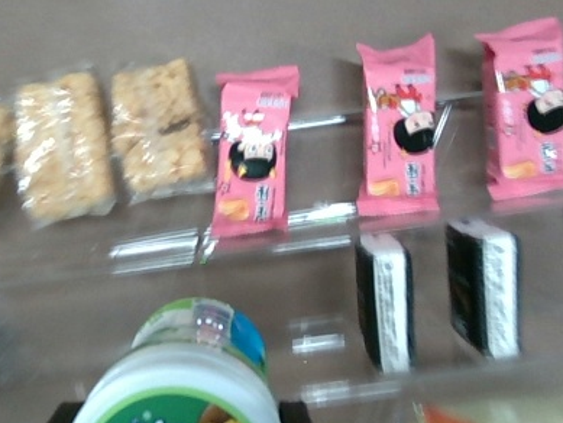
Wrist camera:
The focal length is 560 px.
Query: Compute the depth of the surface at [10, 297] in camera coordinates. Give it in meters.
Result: About 0.447 metres
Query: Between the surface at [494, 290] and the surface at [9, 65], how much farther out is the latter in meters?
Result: About 0.089 metres
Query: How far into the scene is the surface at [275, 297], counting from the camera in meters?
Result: About 0.470 metres
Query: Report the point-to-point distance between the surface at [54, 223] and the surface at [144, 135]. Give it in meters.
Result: About 0.114 metres
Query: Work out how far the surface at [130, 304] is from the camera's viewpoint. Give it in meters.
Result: About 0.457 metres
